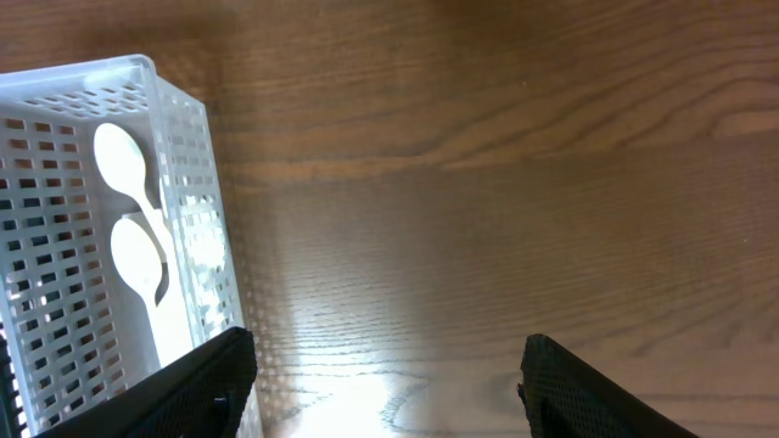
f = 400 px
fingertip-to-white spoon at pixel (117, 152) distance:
320 mm
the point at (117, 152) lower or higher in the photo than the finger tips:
higher
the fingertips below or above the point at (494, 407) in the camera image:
above
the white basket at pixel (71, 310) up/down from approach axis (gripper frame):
down 113 mm
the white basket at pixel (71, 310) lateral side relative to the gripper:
left
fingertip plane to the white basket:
162 mm
